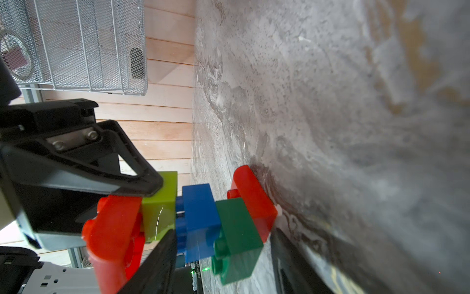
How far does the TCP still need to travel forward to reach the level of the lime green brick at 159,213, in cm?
0.5 centimetres
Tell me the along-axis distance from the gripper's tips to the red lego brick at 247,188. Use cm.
3.0 centimetres
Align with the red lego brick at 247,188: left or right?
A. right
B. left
A.
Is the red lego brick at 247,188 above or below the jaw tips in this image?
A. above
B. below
A.
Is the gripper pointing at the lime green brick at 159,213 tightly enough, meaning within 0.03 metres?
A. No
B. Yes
A.
